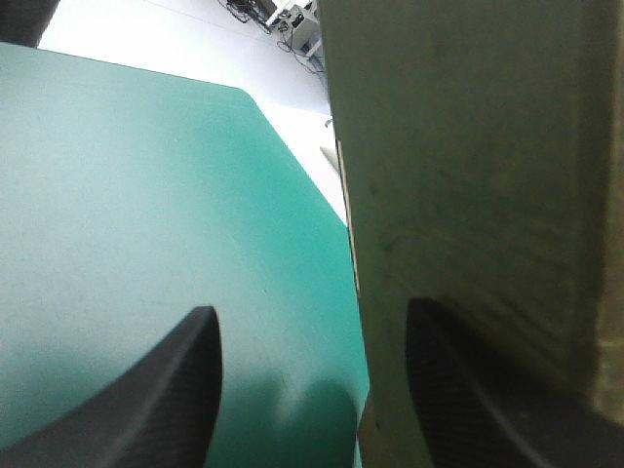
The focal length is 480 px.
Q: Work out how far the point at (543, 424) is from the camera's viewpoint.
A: The point at (543, 424) sits 66 millimeters from the camera.
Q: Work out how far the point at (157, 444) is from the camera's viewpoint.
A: The point at (157, 444) sits 75 millimeters from the camera.
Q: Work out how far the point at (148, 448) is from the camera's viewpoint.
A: The point at (148, 448) sits 71 millimeters from the camera.
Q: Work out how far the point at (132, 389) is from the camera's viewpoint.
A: The point at (132, 389) sits 81 millimeters from the camera.
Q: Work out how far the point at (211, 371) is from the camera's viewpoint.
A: The point at (211, 371) sits 107 millimeters from the camera.
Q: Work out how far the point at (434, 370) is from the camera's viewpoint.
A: The point at (434, 370) sits 98 millimeters from the camera.
